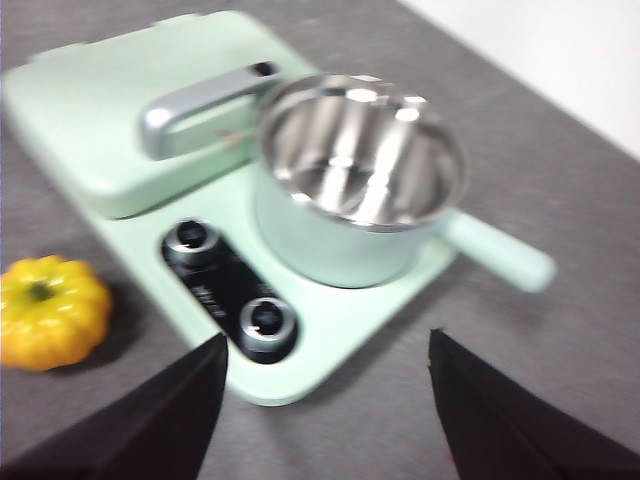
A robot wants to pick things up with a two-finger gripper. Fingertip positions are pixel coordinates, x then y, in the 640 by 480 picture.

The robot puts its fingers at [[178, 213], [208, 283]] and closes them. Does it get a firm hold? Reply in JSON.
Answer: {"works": true}

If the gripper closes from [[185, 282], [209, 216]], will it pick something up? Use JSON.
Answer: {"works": false, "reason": "blocked"}

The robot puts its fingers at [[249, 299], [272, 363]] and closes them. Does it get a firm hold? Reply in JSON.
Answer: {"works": true}

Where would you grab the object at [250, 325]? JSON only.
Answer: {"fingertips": [[226, 319], [305, 337]]}

